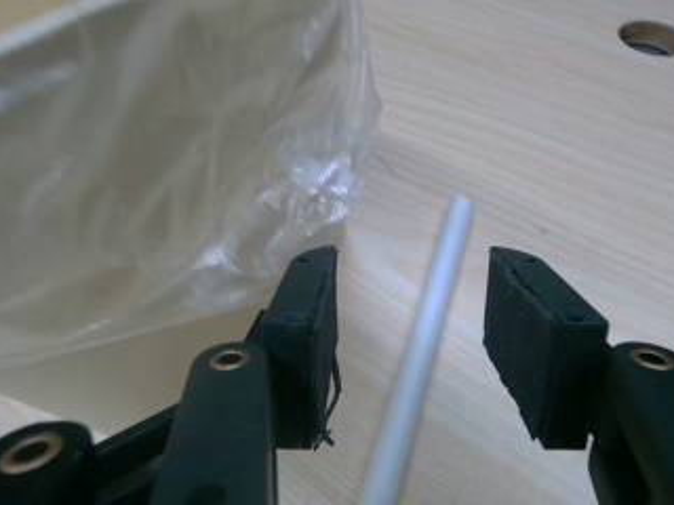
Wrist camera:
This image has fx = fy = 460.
**Need depth of the surface at column 656, row 148 from the camera. Report lengths in cm. Round it. Write numbers in words.**
Twenty-five centimetres

**Compare the depth of the surface at column 557, row 89 and the white rod located at column 422, row 348; which is closer to the camera?**
The white rod located at column 422, row 348

**More than 10 centimetres between the camera and the surface at column 662, row 295? Write 1 for yes and 0 for no.**
1

**Is the surface at column 439, row 240 further back in the scene than the surface at column 361, row 85? Write 1 for yes and 0 for no.**
1

**What depth would a depth sensor at the camera report for the surface at column 196, row 203? Report lengths in cm. Round it. Write numbers in words.**
Twelve centimetres

**Compute the depth of the surface at column 367, row 266 in camera coordinates. Report lengths in cm. Round it. Write numbers in words.**
Twenty-two centimetres

**Roughly how far is the surface at column 662, row 295 from the white rod located at column 422, row 348 in the actual scene? Report lengths in cm. Round it. Write numbers in words.**
Eleven centimetres

**Based on this photo, what's the distance between the surface at column 557, row 89 and the surface at column 439, row 240? Report lengths in cm. Round it. Write numbers in words.**
Fifteen centimetres

